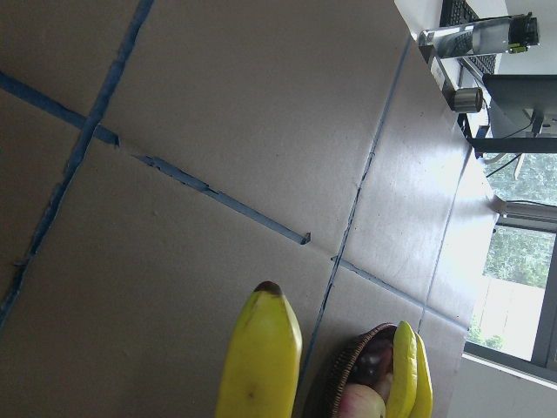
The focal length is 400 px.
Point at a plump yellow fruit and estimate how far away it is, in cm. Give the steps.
Location: (401, 400)
Edges: (394, 369), (416, 371)
Size in pixels = sqrt((416 - 394)**2 + (371 - 369)**2) = 22 px
Physical size ~ 3.6 cm
Depth = focal length * physical size / size in pixels = 400 * 3.6 / 22 = 65.5 cm
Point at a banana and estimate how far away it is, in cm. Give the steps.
Location: (262, 363)
Edges: (229, 347), (299, 359)
Size in pixels = sqrt((299 - 229)**2 + (359 - 347)**2) = 71 px
Physical size ~ 3.1 cm
Depth = focal length * physical size / size in pixels = 400 * 3.1 / 71 = 17.5 cm
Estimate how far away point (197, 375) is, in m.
0.419
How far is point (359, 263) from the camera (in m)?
0.643
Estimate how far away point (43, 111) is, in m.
0.281
